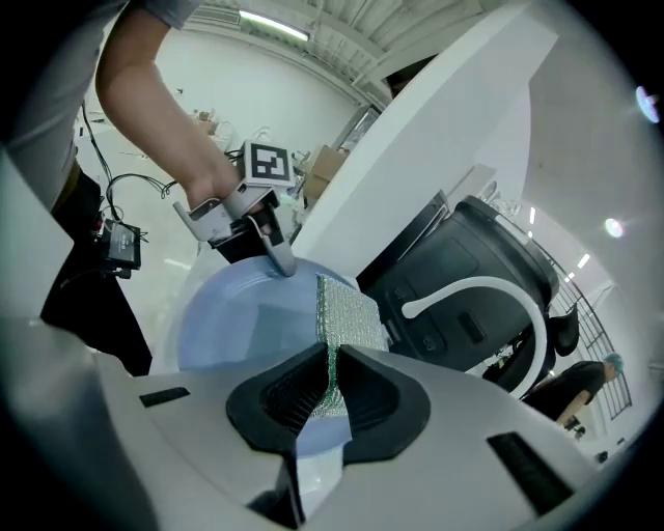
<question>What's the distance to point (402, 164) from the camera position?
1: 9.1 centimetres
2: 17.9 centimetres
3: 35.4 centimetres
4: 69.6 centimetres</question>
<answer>3: 35.4 centimetres</answer>
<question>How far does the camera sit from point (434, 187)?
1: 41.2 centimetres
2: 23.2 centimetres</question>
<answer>1: 41.2 centimetres</answer>
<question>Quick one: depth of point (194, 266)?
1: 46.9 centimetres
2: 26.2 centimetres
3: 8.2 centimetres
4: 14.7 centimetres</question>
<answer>2: 26.2 centimetres</answer>
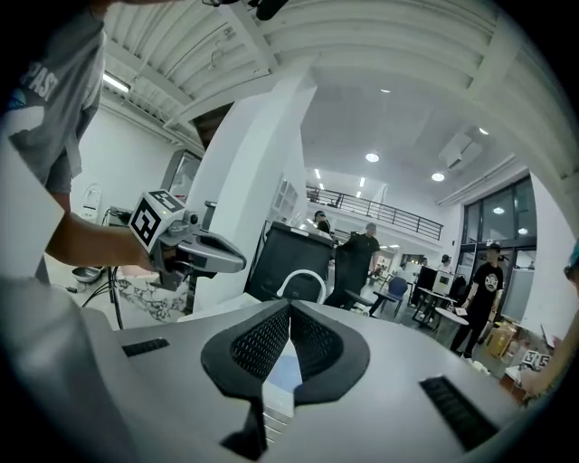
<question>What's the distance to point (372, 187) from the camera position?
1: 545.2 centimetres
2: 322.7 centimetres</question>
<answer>1: 545.2 centimetres</answer>
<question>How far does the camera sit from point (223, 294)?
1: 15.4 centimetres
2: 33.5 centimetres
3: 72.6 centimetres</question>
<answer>3: 72.6 centimetres</answer>
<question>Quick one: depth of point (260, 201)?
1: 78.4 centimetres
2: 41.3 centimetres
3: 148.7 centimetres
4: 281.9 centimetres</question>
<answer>1: 78.4 centimetres</answer>
